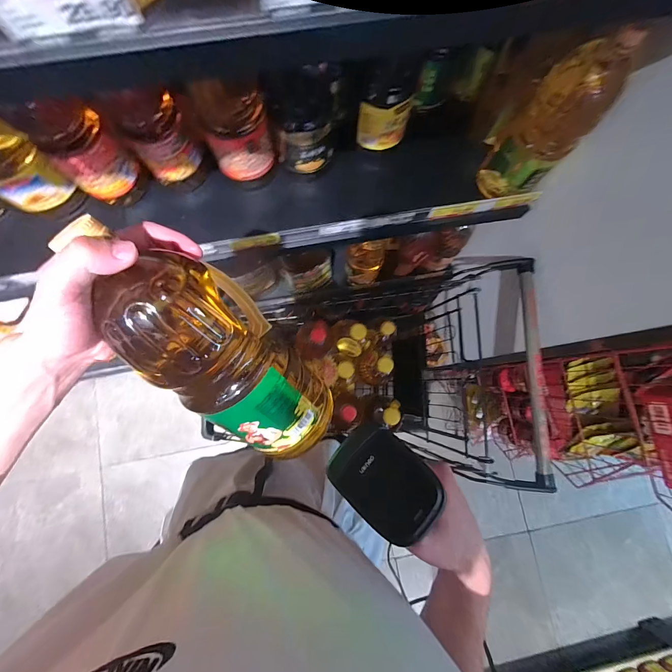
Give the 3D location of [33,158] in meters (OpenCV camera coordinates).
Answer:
(-0.476, -0.280, 0.500)

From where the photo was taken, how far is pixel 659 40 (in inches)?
15.73

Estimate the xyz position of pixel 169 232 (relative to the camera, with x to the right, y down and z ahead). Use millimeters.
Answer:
(-136, -85, 259)

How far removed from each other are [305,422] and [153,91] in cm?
56.3

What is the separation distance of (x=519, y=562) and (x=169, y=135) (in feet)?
5.97

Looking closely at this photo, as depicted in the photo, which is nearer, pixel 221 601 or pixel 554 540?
pixel 221 601

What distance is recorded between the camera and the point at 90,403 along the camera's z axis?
135.4 cm

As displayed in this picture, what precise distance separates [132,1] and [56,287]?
0.688 feet

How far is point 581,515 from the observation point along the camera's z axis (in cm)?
127.3

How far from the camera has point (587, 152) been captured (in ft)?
1.72

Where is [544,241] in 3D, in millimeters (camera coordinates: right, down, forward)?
(410, -186, 624)

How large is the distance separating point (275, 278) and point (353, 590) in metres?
0.80

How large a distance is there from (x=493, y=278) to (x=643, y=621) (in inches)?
62.69

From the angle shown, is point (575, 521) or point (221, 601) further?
point (575, 521)

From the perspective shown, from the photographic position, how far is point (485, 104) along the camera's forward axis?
583 millimetres

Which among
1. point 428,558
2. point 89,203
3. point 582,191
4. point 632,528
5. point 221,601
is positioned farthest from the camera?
point 632,528

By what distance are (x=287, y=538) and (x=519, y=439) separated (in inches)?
32.01

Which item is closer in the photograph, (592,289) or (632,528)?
(592,289)

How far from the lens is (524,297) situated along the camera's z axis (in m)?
0.66

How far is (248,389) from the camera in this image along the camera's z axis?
0.28 m

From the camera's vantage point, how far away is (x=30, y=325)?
21.5cm

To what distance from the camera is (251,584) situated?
0.818 ft

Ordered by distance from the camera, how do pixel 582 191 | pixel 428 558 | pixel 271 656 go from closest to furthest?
1. pixel 271 656
2. pixel 428 558
3. pixel 582 191
